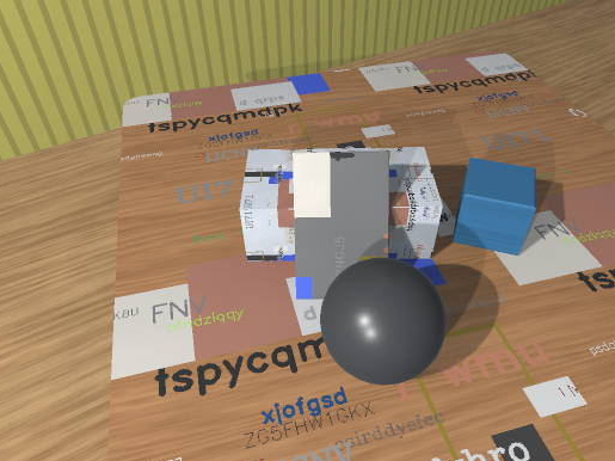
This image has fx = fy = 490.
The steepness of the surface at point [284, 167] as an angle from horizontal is 0 deg.
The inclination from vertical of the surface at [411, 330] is 41 deg.
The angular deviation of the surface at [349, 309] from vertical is 47 deg.
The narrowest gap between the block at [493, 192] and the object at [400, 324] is 6.5 cm.
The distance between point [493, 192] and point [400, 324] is 11.7 cm.
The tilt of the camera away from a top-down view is 46 deg.
